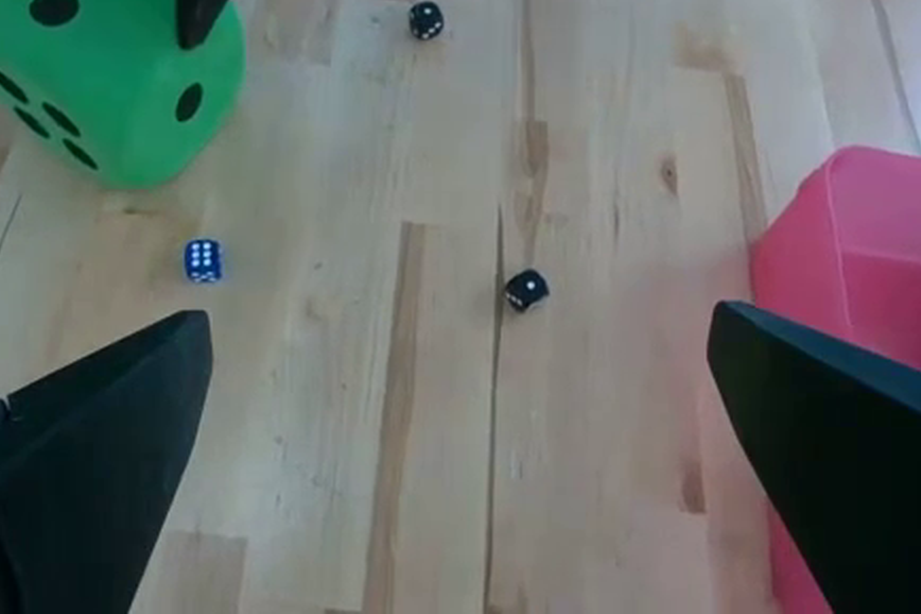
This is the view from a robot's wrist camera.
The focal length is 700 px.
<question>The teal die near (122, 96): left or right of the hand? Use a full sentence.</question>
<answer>Relative to the gripper, the teal die near (122, 96) is on the left.</answer>
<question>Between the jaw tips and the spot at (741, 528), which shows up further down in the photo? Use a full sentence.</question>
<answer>The spot at (741, 528) is further down in the photo.</answer>
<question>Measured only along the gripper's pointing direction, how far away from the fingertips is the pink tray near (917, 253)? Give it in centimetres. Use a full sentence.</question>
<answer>Along the gripper's pointing direction, the pink tray near (917, 253) lies ahead of the fingertips by 20.4 cm.</answer>
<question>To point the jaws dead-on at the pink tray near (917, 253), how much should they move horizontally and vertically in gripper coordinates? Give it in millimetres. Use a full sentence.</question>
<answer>Aligning the claw with the pink tray near (917, 253) in the tool frame takes 228 mm to the right and 69 mm down.</answer>
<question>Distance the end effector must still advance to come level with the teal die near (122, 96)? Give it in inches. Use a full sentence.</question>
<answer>To be level with the teal die near (122, 96), the gripper must still advance 5.9 in.</answer>
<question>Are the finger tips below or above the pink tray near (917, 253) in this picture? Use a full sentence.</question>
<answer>The finger tips appear below the pink tray near (917, 253) in the picture.</answer>
